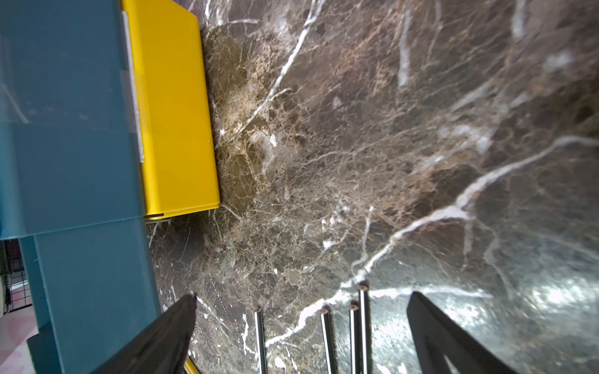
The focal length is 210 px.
Q1. In this picture, how far from the camera is the spot at pixel [183, 146], in mm? Format: JSON
A1. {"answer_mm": 206}

Q2. Find which of the yellow lowest drawer at pixel [175, 113] and the spot at pixel [209, 278] lies farther from the camera. Format: JSON
A2. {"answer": "spot at pixel [209, 278]"}

Q3. Which one is farther, camera-wise: the spot at pixel [377, 266] or the spot at pixel [189, 103]? Format: JSON
A3. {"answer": "spot at pixel [189, 103]"}

Q4. What's the depth to the spot at pixel [263, 313], in mm? Format: JSON
A4. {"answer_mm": 223}

Q5. How far away does the spot at pixel [380, 28] sit from the point where this was shot, in mm? Format: JSON
A5. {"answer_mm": 141}

Q6. Where along the depth axis is the spot at pixel [502, 77], counting from the camera, in mm? Format: JSON
A6. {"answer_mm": 110}

